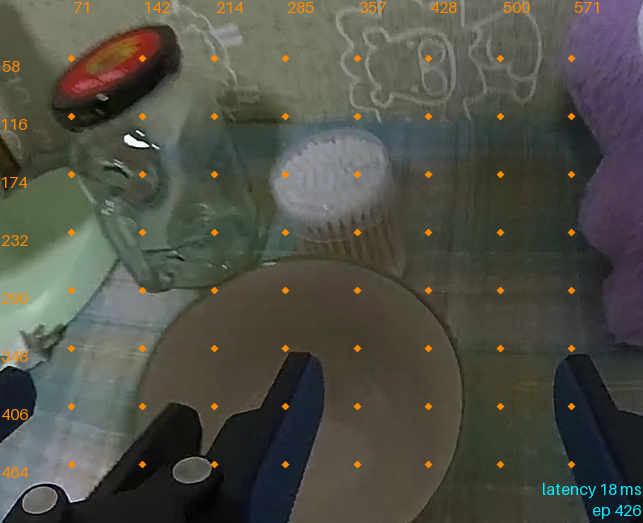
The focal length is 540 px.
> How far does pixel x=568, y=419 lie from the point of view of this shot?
9.9 cm
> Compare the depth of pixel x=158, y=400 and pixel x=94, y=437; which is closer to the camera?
pixel x=158, y=400
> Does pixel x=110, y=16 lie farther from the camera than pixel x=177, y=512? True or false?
true
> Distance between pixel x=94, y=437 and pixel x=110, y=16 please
27.4 cm
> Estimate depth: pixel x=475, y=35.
28.4 cm
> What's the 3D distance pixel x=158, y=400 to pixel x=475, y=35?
25.5 cm
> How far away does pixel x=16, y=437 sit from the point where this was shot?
28.6 cm
